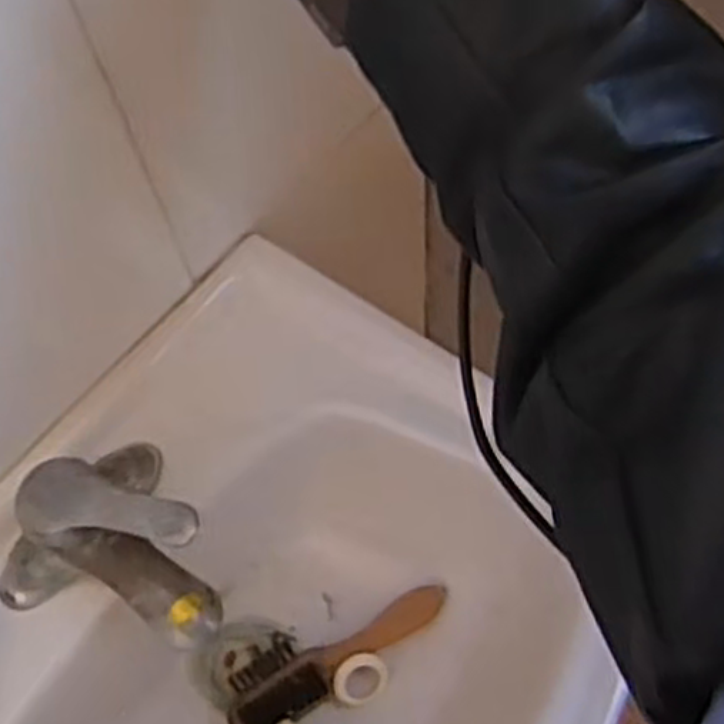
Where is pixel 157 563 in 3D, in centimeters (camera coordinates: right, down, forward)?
(-11.6, 11.5, 60.3)

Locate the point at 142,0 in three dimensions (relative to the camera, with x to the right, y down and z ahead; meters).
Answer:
(-0.106, -0.174, 0.515)

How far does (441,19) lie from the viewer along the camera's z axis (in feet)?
1.10

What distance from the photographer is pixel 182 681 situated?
0.75 meters

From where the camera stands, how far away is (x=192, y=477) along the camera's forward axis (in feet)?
2.41

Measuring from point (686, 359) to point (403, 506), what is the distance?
47.6cm

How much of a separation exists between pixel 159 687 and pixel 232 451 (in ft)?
0.58

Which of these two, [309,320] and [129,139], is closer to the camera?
[129,139]

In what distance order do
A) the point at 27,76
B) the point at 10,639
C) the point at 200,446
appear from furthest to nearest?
1. the point at 200,446
2. the point at 10,639
3. the point at 27,76

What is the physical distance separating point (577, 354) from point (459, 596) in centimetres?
45.7

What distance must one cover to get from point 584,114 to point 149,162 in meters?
0.35

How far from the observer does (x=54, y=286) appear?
2.008 feet

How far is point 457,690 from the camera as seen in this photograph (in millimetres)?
703

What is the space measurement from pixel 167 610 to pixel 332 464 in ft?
0.60

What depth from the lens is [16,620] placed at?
2.152 feet

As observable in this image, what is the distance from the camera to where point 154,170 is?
615 millimetres

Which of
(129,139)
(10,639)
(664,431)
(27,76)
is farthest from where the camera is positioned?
(10,639)

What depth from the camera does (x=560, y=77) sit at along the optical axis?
31.8 centimetres

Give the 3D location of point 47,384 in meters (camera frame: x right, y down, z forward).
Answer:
(-0.194, 0.014, 0.657)

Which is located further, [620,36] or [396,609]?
[396,609]

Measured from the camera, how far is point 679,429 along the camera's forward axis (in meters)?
0.27

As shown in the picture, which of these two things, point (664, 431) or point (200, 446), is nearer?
point (664, 431)

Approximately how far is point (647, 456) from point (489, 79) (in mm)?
133
